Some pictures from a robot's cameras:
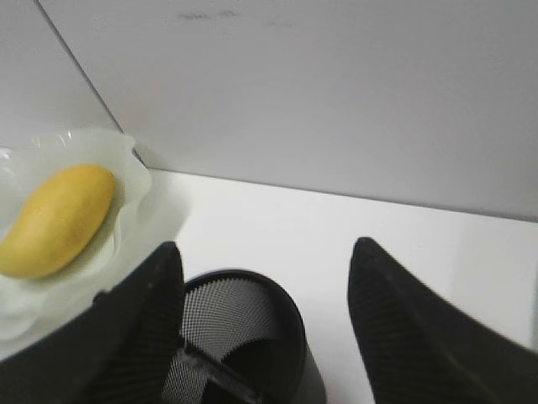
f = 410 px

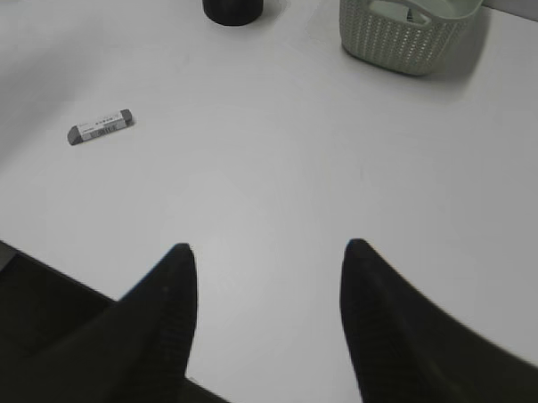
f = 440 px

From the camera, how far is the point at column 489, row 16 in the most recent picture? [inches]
22.5
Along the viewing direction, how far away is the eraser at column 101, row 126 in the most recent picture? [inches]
17.3
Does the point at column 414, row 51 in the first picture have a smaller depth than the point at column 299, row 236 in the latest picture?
Yes
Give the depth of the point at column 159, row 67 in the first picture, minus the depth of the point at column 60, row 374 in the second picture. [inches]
9.7
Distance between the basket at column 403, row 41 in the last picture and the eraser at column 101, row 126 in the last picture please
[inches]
12.9
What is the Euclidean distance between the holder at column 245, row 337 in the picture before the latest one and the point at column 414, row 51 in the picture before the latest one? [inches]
7.6
